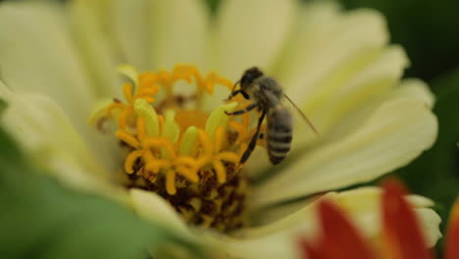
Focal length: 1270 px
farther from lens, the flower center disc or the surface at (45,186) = the flower center disc
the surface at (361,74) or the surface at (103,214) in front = the surface at (103,214)
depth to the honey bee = 16.2 cm
